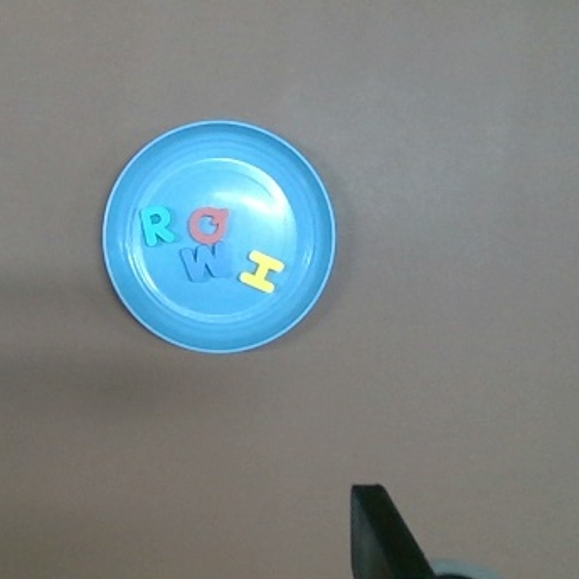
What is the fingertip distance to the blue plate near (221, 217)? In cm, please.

~41.6 cm.

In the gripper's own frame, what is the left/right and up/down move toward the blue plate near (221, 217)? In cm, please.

Right 3.0 cm; up 4.8 cm.

